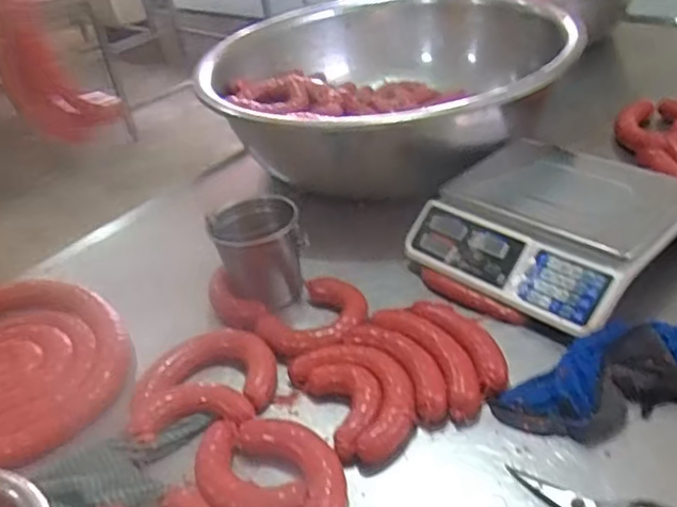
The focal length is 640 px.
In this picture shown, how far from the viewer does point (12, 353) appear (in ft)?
3.066

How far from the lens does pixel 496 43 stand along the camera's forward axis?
1292mm

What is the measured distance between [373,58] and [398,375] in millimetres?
887

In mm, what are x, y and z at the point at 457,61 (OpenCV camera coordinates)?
(255, -411, 1361)

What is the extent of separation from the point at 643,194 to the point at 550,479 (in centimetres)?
41.6

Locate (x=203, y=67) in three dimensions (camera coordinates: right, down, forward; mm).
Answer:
(-261, -360, 1254)

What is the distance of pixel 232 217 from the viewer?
931 mm

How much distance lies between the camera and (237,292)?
0.979m

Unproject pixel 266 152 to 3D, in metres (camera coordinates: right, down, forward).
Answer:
(-0.134, -0.187, 1.200)

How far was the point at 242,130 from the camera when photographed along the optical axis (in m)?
1.206

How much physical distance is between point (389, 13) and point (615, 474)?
1052 mm

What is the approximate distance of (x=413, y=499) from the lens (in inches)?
27.07

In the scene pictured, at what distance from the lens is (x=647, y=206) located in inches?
33.43

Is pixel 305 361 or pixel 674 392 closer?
pixel 674 392

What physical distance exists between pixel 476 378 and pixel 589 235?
0.860ft

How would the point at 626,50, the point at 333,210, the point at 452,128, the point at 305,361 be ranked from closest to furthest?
1. the point at 305,361
2. the point at 452,128
3. the point at 333,210
4. the point at 626,50

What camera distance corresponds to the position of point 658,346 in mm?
726

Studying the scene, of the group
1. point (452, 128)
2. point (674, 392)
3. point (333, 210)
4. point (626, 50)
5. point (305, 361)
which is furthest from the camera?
point (626, 50)

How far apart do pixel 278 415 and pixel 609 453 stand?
1.263ft

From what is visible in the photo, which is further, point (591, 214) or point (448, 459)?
point (591, 214)

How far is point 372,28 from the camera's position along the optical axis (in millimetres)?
1410

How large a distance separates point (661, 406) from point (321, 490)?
0.391m
